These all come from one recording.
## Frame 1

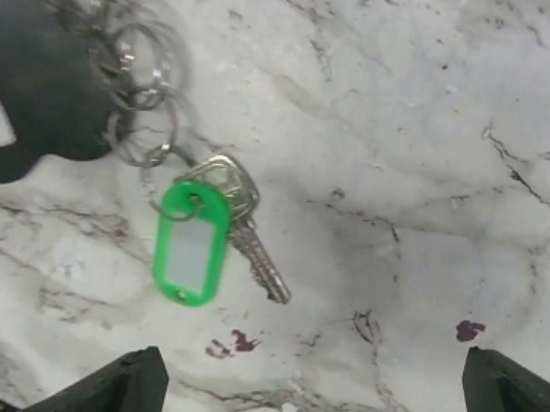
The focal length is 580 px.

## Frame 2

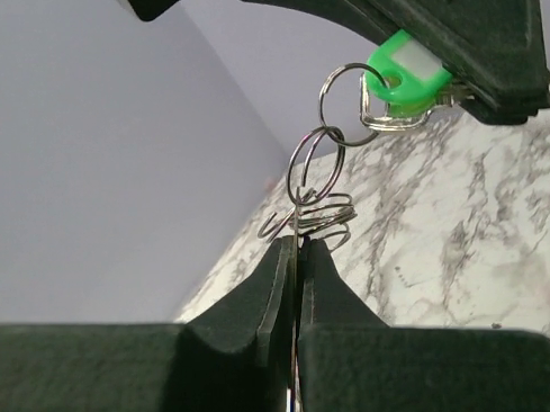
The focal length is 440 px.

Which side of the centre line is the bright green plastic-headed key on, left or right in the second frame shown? right
